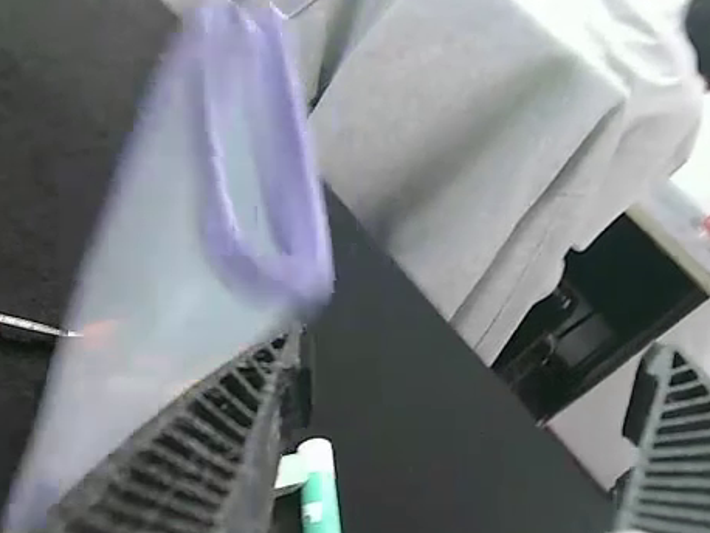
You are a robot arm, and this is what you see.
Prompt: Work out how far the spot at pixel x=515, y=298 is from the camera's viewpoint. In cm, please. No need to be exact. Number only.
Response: 82

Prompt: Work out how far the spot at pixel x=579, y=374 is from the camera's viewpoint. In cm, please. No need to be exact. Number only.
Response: 175

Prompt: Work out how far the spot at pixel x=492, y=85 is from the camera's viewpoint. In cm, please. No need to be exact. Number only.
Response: 73

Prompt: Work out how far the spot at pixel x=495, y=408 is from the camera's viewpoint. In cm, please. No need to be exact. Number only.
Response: 58

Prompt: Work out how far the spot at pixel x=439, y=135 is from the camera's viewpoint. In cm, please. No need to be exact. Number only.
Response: 75

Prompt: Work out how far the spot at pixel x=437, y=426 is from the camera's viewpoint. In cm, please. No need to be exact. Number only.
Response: 52

